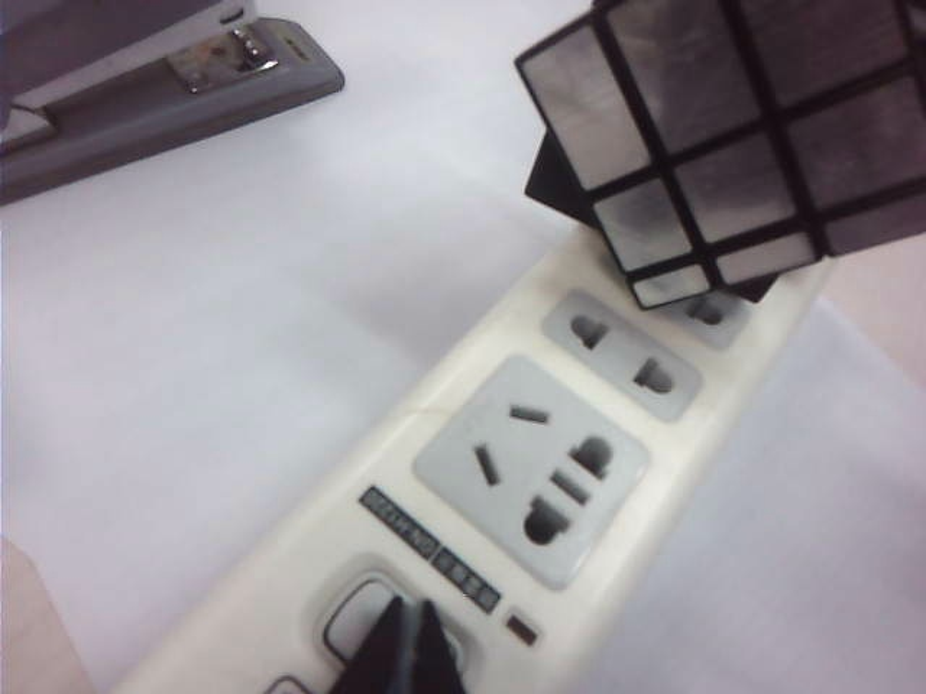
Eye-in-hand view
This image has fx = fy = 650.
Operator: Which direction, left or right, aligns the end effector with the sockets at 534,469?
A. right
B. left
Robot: A. right
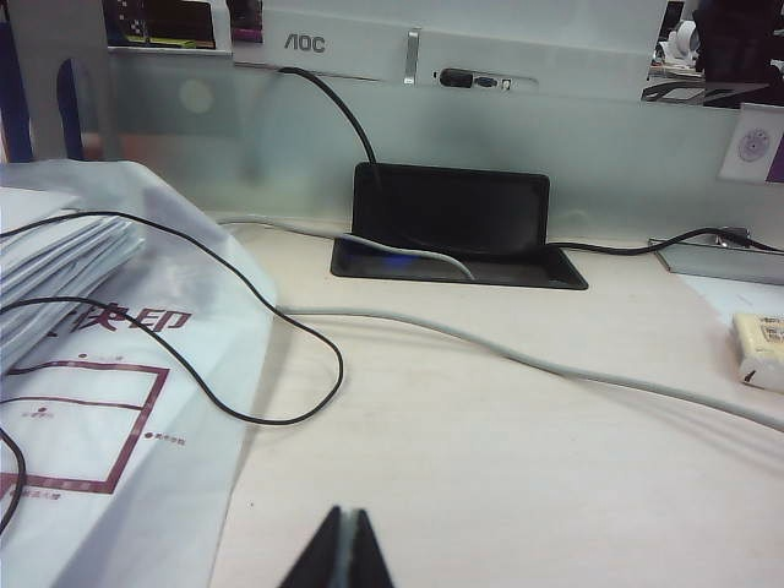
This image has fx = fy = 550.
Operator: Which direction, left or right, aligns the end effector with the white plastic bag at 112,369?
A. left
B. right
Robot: A. left
